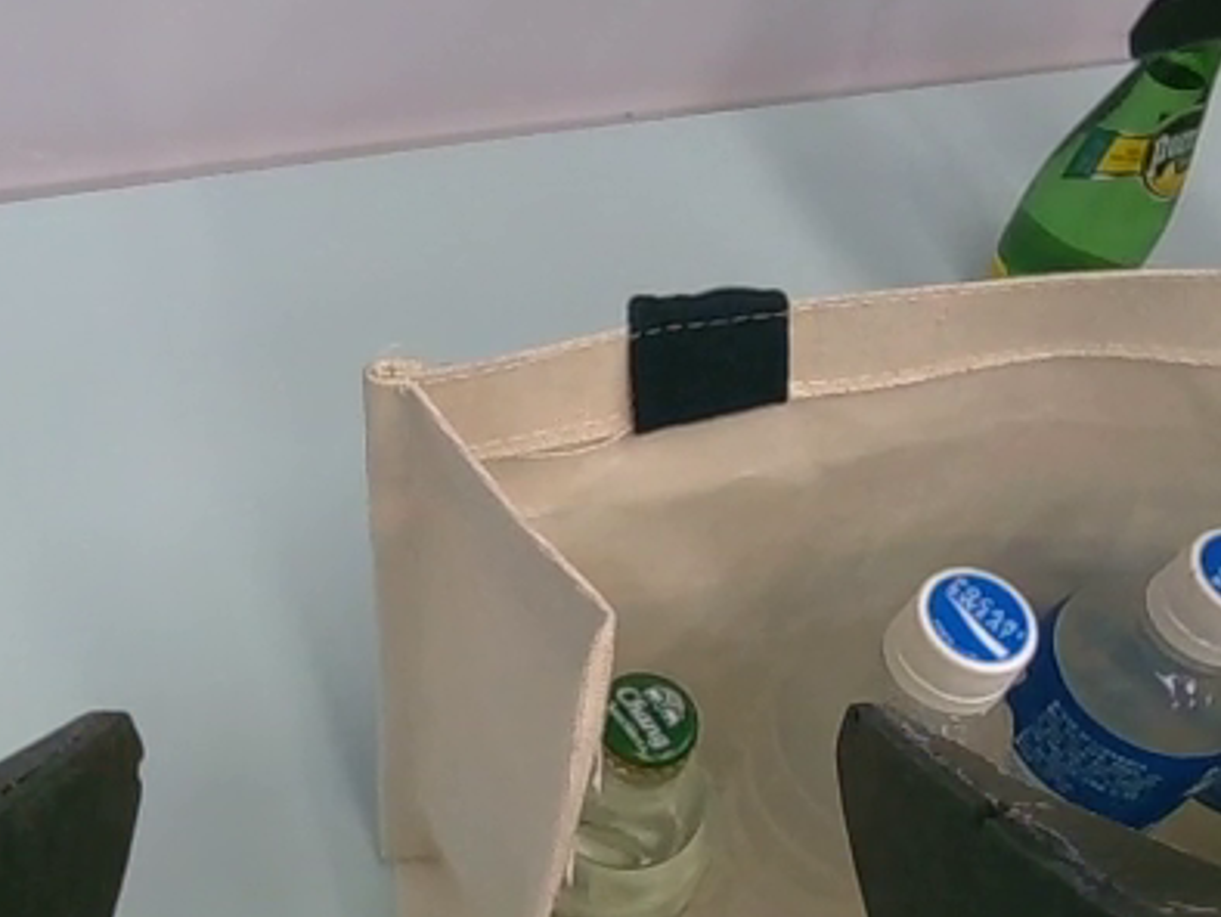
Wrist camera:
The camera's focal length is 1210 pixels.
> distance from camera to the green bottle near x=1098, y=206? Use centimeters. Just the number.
57.4
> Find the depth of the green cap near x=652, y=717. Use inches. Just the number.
12.0
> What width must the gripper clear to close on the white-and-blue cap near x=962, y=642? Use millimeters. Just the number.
29
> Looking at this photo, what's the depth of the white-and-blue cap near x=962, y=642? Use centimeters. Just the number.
27.8
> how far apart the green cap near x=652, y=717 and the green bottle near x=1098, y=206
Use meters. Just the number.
0.425
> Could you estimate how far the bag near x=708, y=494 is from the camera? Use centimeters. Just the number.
29.9
